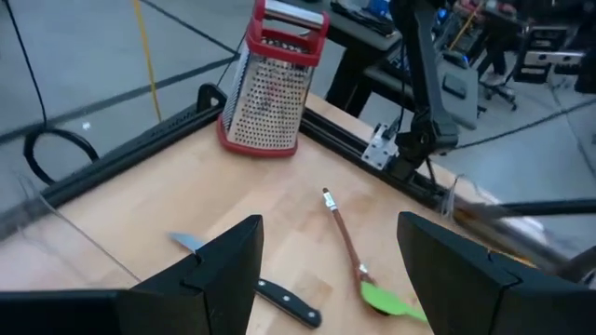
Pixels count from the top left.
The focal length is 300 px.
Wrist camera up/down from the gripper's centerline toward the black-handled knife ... down
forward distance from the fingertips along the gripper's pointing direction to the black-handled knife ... 19.9 centimetres
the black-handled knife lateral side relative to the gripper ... left
